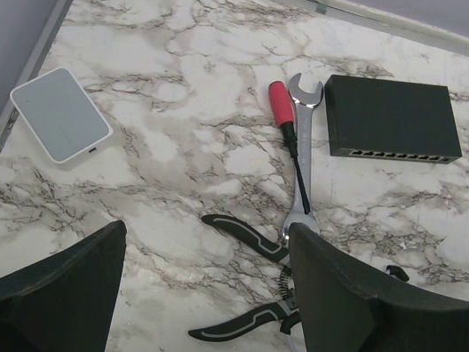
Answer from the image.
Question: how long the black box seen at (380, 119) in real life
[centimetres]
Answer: 16.1cm

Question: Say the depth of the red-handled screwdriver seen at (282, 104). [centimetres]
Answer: 41.6cm

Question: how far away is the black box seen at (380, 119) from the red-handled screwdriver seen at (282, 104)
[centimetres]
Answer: 12.0cm

